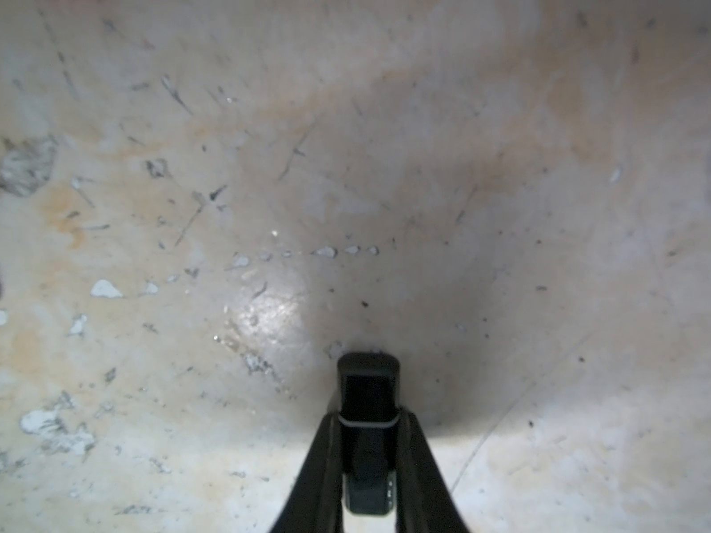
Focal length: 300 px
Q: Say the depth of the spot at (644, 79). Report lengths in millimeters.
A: 59mm
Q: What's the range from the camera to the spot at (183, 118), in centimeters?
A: 6.4cm
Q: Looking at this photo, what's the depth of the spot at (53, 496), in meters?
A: 0.110m
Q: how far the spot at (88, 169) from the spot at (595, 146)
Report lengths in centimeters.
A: 11.3cm
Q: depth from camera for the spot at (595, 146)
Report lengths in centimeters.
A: 6.4cm
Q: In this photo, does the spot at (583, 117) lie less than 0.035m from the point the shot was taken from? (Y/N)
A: N
